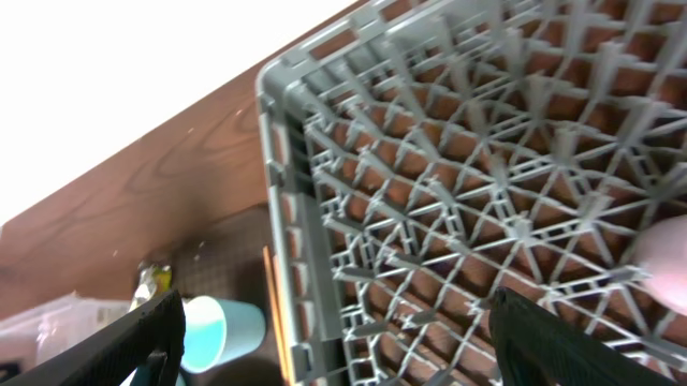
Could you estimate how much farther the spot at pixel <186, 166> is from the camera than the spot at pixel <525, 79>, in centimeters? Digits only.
25.0
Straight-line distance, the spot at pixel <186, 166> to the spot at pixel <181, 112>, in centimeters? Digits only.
12.3
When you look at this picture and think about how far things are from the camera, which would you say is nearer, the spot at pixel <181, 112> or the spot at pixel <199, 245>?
spot at pixel <199, 245>
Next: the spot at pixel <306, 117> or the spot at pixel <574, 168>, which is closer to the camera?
spot at pixel <574, 168>
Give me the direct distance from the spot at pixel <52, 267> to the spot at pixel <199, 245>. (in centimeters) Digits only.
44.8
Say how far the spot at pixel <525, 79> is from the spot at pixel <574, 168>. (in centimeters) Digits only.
10.5
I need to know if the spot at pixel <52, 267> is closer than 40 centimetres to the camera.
no
